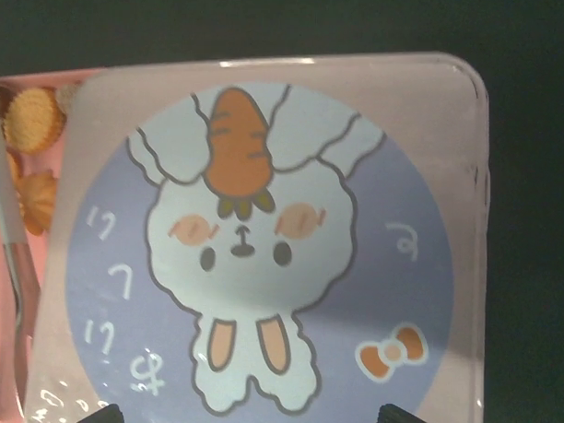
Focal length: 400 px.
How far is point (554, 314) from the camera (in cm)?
17.2
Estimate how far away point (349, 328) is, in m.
0.147
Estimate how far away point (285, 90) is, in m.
0.167
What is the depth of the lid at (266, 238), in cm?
16.6
